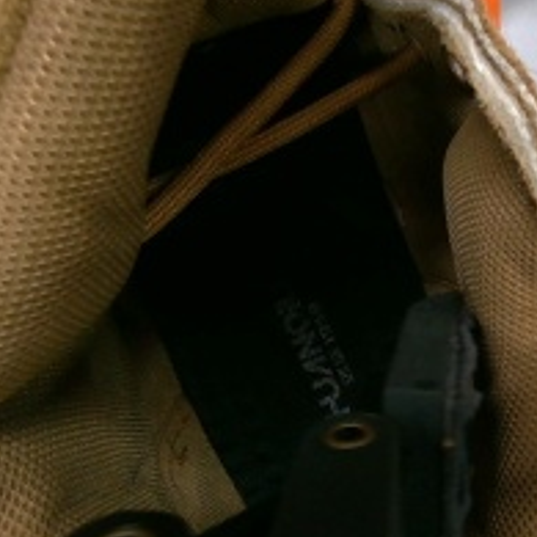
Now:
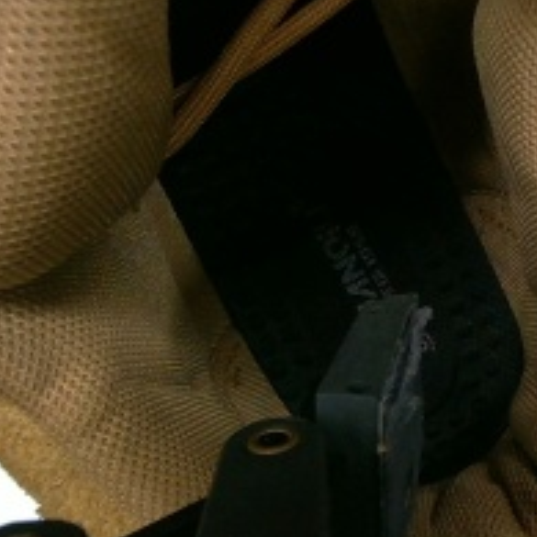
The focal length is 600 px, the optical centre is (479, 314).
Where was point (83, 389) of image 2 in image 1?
[23, 518]
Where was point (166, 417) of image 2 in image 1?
out of view
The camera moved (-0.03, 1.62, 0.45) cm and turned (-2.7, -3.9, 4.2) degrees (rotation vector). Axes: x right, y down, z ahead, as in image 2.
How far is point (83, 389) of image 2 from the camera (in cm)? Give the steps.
Match in image 1: (23, 518)
Lens distortion: too large to triangulate
Depth: about 7.5 cm
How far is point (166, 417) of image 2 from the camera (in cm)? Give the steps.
Match in image 1: out of view, so can't triangulate
Depth: about 7.3 cm
